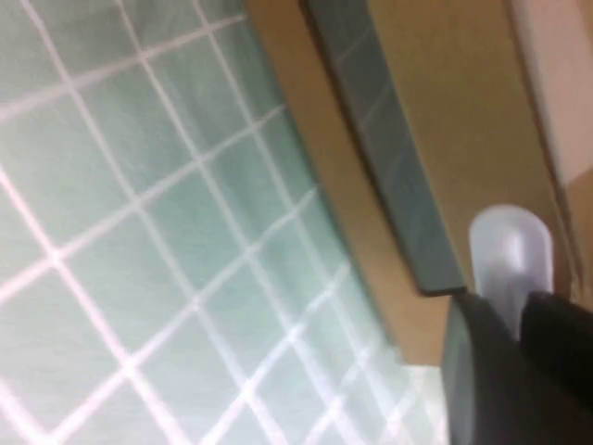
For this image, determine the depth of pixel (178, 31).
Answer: The z-distance from the camera to pixel (178, 31) is 26.3 centimetres.
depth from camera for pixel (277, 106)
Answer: Pixel (277, 106) has a depth from the camera of 31.2 centimetres.
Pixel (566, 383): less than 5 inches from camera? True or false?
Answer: True.
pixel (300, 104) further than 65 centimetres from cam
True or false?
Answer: False.
